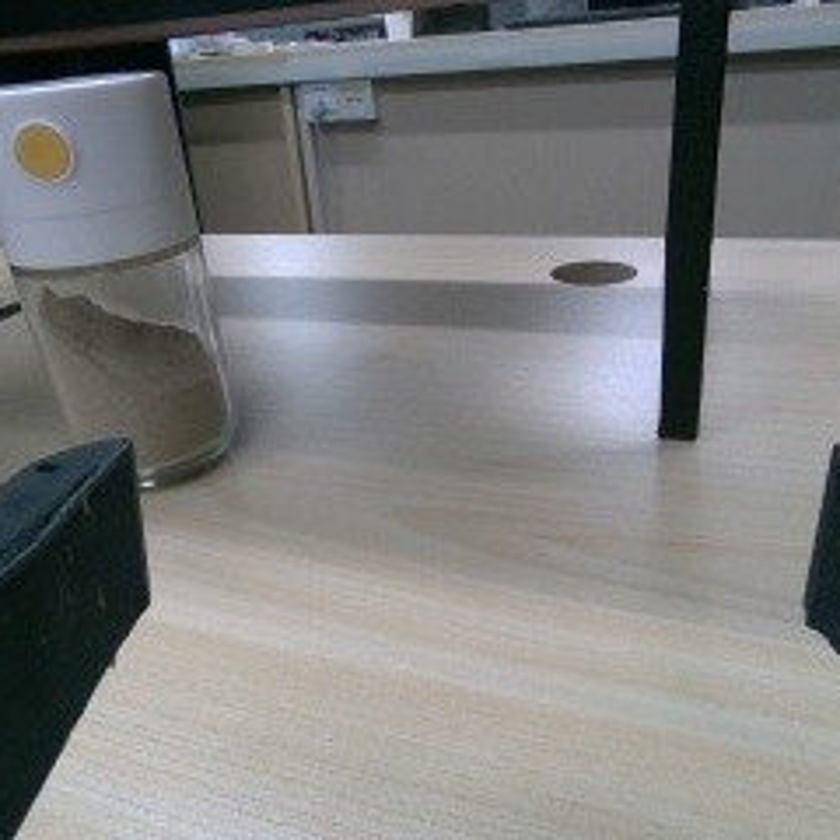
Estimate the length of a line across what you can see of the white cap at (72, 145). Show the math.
Physical size ≈ 6.6 cm
Opposite edges: (59, 80), (96, 265)
Size in pixels = √((96 - 59)² + (265 - 80)²) = 189 px
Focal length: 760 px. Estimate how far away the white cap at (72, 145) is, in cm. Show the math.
Depth = focal length · physical size / size in pixels = 760 · 6.6 / 189 = 26.5 cm
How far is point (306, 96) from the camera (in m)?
1.552
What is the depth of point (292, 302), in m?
0.580
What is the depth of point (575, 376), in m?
0.423
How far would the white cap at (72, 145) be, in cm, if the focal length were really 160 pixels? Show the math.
Depth = focal length · physical size / size in pixels = 160 · 6.6 / 189 = 5.6 cm
